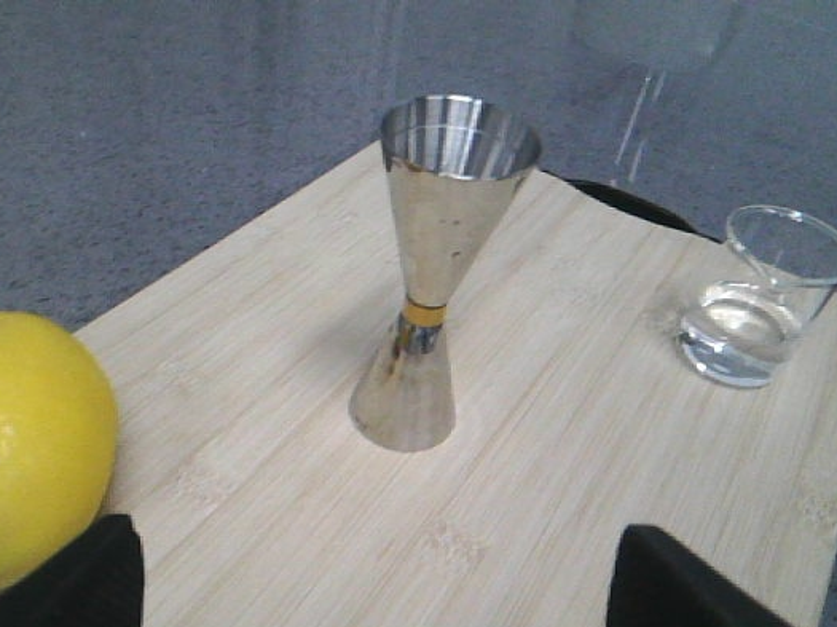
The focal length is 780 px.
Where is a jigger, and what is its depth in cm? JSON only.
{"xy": [458, 155], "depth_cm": 24.1}
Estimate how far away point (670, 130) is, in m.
0.543
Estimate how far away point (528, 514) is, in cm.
27.2
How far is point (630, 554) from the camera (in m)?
0.108
